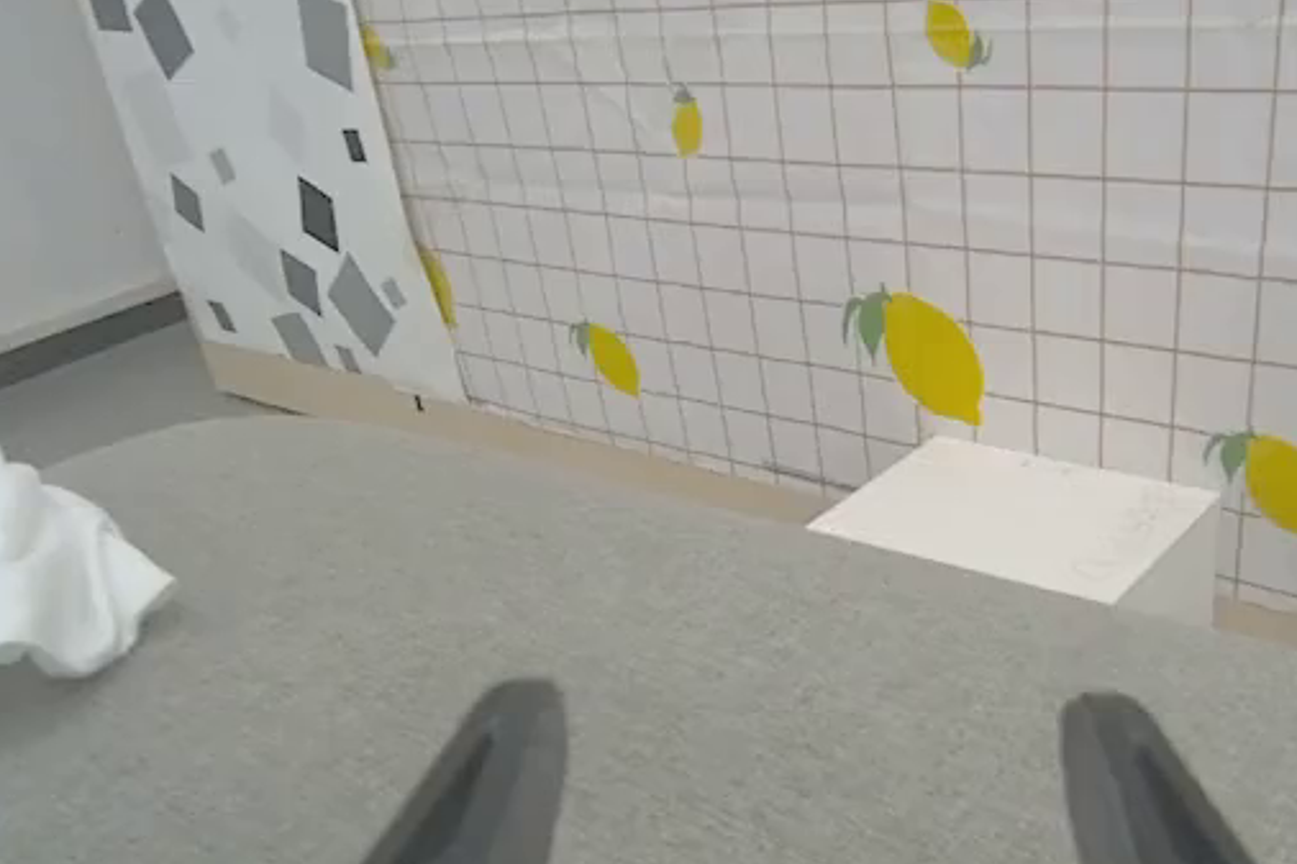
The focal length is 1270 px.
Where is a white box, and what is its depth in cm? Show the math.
Pixel: (1106, 537)
Edges: (863, 487), (1217, 560)
Size in pixels = √((1217 − 863)² + (560 − 487)²) = 361 px
Real size ≈ 23.6 cm
Distance = focal length × real size ÷ size in pixels = 1270 × 23.6 ÷ 361 = 83.0 cm
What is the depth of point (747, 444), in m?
1.066
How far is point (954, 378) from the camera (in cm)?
89.9
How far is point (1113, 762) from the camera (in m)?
0.098
